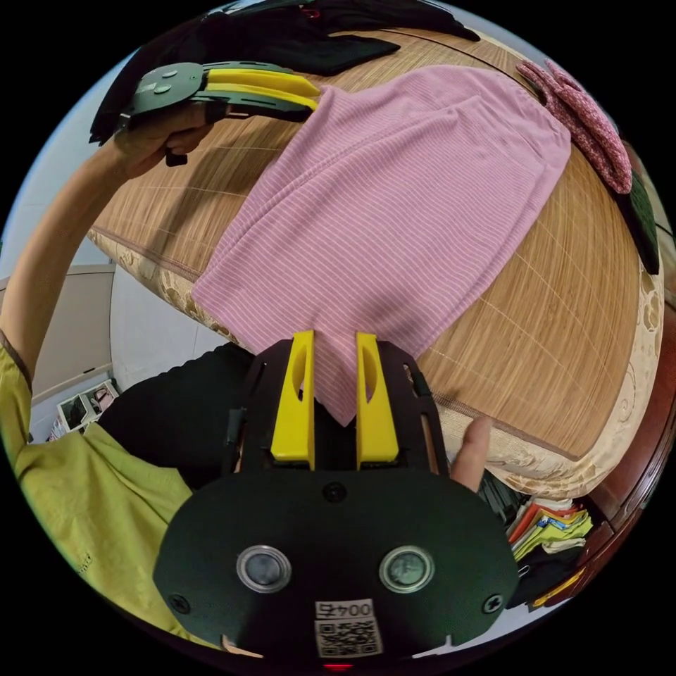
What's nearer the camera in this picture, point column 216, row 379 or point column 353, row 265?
point column 353, row 265
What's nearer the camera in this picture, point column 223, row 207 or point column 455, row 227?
point column 455, row 227
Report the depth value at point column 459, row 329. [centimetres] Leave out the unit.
22.6
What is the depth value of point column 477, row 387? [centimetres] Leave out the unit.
23.6
